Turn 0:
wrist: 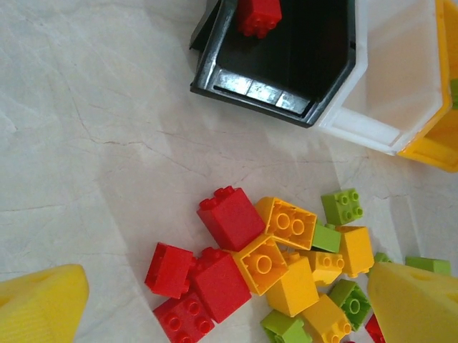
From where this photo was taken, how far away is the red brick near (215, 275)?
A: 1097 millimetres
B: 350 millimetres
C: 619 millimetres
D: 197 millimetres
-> D
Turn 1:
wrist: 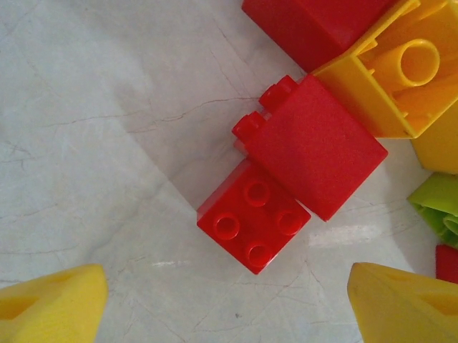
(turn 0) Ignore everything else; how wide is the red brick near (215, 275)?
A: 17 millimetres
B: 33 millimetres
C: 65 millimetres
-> B
